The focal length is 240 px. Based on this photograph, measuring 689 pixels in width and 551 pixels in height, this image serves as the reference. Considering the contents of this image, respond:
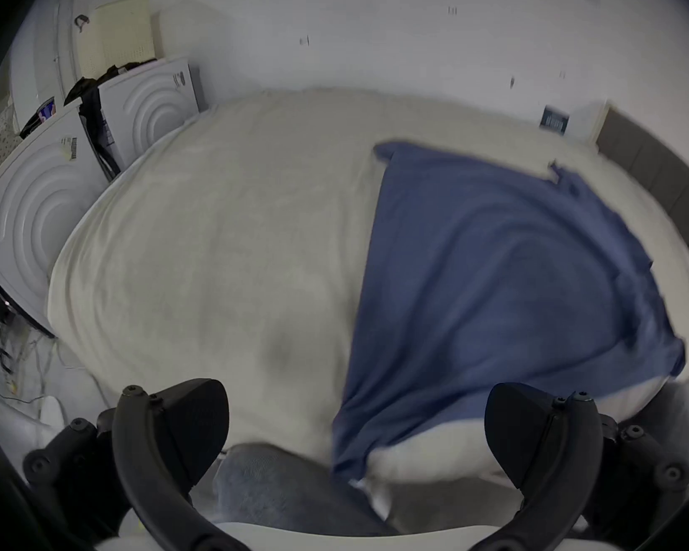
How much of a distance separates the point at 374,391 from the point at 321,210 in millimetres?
223

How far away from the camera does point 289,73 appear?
2.792 feet

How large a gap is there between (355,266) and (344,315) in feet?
0.184

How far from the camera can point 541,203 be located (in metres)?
0.299

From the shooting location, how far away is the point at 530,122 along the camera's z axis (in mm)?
747

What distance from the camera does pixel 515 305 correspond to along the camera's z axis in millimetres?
206

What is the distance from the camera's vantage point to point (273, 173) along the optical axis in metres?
0.360

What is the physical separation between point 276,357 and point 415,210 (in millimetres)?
235

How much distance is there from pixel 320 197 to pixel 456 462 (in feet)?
1.102

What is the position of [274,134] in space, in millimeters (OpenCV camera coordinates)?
(-165, -323, 472)

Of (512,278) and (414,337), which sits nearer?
(414,337)

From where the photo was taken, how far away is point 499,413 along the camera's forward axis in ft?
0.221

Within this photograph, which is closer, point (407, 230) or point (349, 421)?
point (349, 421)

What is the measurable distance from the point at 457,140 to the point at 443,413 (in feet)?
1.798

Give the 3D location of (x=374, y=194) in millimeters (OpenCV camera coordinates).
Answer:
(41, -113, 317)

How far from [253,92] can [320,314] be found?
1.299m

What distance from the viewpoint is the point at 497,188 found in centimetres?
31.0

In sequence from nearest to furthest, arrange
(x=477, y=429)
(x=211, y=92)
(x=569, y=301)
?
(x=477, y=429)
(x=569, y=301)
(x=211, y=92)

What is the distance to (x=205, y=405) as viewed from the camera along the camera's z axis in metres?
0.067

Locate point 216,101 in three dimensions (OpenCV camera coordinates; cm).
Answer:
(-74.4, -96.4, 98.0)

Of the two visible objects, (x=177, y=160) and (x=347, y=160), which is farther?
(x=177, y=160)

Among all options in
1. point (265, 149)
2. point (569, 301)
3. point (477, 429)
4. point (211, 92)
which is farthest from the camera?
point (211, 92)

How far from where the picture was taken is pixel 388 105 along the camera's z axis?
0.632 metres
